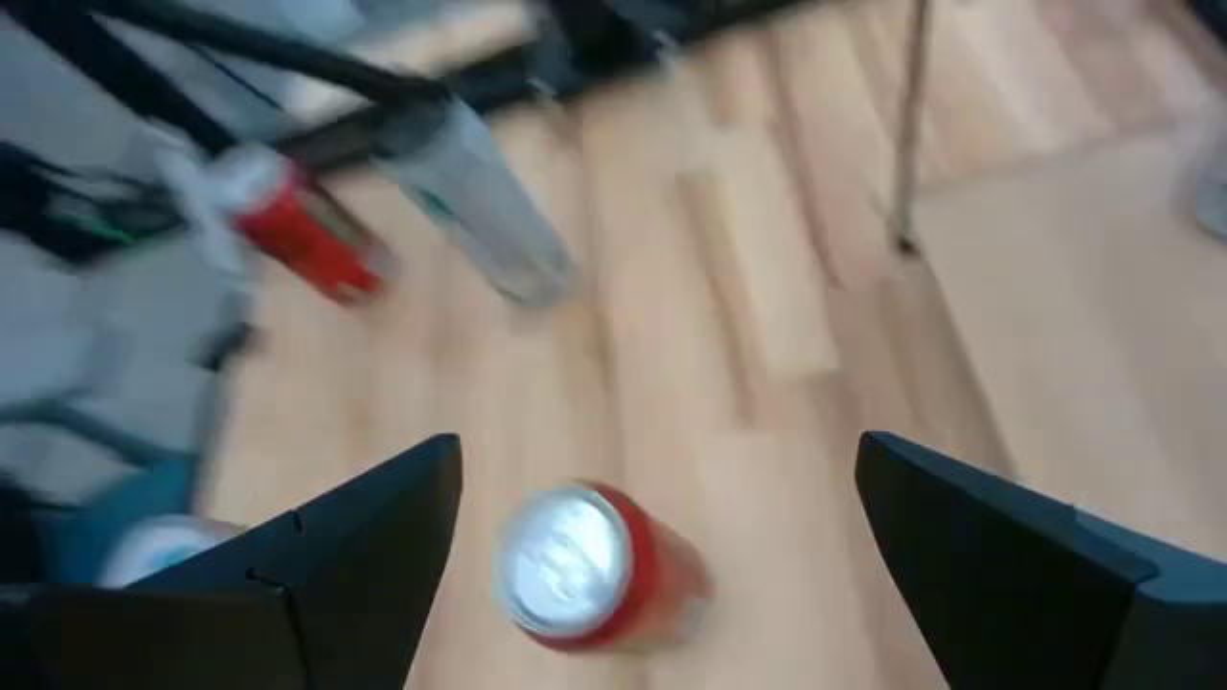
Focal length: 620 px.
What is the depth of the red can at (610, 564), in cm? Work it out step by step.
True size ≈ 5.9 cm
Opposite edges: (549, 646), (648, 516)
Size in the image = √((648 − 549)² + (646 − 516)²) = 163 px
Depth = focal length × true size / size in the image = 620 × 5.9 / 163 = 22.4 cm
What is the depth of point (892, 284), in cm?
36.7
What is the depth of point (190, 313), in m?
0.598
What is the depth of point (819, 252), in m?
0.391
